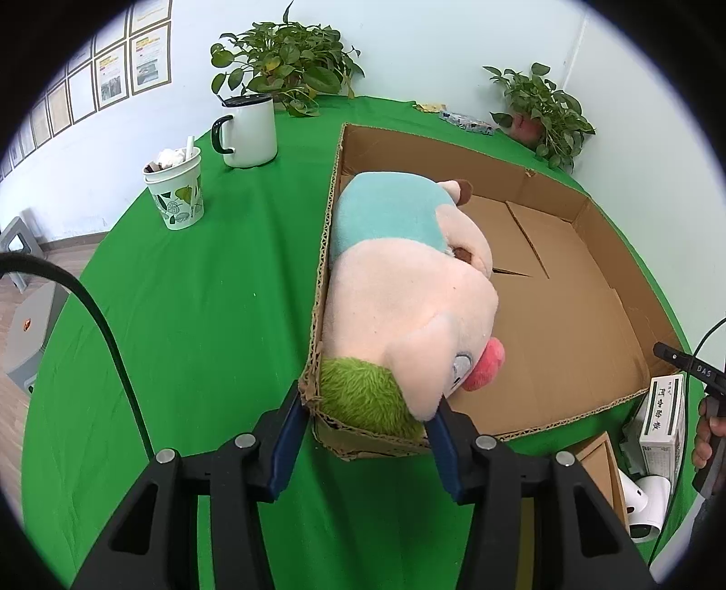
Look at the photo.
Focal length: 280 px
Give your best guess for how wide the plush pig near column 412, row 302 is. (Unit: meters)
0.082 m.

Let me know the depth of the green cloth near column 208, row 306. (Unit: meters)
0.205 m.

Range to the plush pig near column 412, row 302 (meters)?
0.120 m.

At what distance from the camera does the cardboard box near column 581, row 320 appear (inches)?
10.2 in.

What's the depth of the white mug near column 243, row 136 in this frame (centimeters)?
30.8 cm.

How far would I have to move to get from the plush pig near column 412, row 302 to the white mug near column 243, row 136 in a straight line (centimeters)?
36.5 cm.

